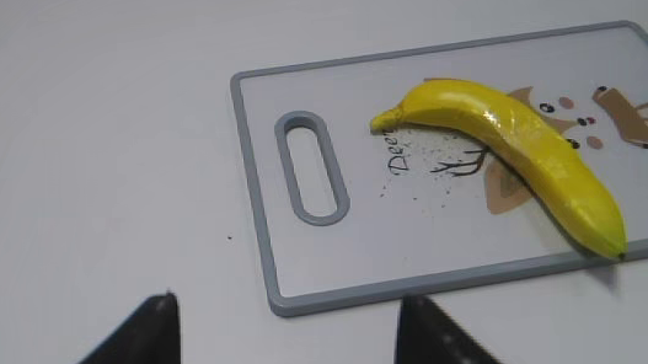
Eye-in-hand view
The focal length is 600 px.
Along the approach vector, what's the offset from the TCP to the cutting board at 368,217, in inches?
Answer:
About 10.9 in.
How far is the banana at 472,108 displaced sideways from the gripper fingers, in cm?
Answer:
Right by 13.6 cm.
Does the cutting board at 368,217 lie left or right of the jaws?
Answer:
Right.
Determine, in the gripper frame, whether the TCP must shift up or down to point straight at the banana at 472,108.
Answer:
Down.
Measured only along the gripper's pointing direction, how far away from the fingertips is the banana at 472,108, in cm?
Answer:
About 32.6 cm.
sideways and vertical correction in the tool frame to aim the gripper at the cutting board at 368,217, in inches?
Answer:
Right by 2.3 in and down by 3.8 in.
